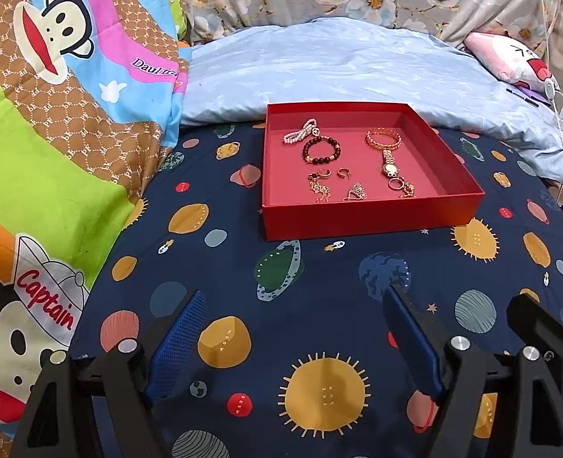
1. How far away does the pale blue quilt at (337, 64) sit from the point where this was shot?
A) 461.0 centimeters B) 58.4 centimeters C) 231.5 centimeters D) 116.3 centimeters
B)
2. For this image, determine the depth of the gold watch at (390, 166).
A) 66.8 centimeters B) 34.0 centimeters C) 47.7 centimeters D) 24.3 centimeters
B)
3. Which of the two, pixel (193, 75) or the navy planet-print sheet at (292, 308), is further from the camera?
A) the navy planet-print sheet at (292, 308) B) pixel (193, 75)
B)
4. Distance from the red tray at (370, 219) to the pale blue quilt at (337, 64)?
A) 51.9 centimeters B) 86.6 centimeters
A)
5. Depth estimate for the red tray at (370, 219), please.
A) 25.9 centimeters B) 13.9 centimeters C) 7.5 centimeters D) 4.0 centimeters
A)
